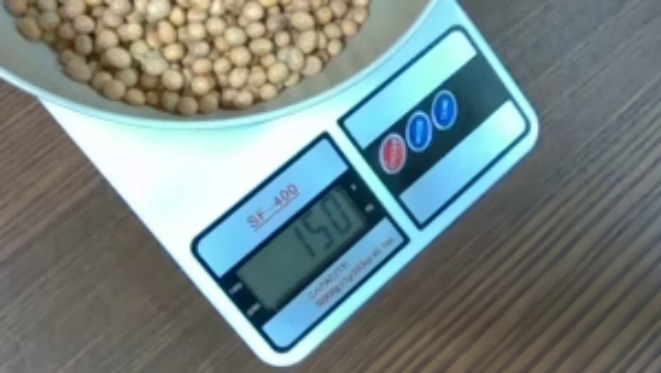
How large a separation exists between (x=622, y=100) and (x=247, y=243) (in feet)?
0.61

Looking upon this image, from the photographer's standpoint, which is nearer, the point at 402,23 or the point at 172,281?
the point at 402,23

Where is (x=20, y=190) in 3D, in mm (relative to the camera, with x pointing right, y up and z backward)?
(-116, -2, -275)

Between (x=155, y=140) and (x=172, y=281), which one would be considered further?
(x=172, y=281)

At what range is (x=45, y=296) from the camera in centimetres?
27.2

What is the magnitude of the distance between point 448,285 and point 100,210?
14.4 centimetres

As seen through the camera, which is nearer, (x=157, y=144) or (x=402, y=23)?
(x=402, y=23)

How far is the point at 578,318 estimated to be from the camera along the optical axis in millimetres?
311

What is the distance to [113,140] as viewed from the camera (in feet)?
0.85

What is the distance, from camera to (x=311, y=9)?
0.24 metres

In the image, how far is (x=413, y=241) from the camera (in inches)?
11.29

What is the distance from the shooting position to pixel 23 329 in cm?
27.0

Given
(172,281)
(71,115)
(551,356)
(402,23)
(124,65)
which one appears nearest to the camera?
(402,23)

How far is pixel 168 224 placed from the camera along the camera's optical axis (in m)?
0.26

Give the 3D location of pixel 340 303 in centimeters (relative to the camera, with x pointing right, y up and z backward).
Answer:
(0.4, -4.5, -27.8)

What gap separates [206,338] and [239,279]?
32mm

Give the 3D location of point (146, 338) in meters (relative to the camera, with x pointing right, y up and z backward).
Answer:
(-0.070, -0.058, -0.278)

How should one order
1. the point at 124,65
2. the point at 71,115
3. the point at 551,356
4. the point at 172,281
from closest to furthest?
1. the point at 124,65
2. the point at 71,115
3. the point at 172,281
4. the point at 551,356

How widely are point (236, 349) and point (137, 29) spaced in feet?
0.42

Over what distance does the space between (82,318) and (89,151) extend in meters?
0.07

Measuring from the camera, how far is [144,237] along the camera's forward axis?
28.1 cm

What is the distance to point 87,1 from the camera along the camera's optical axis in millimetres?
232

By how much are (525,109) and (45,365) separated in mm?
214
